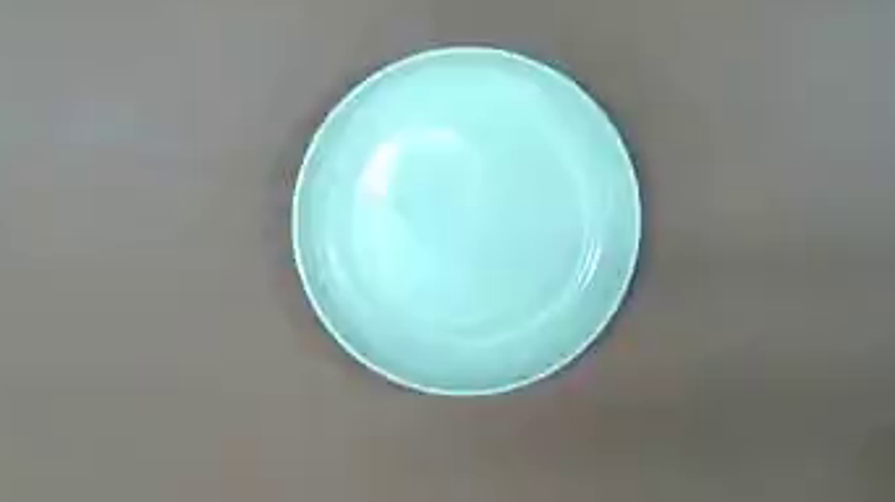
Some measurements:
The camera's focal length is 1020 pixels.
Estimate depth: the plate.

597 millimetres

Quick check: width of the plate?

202 millimetres

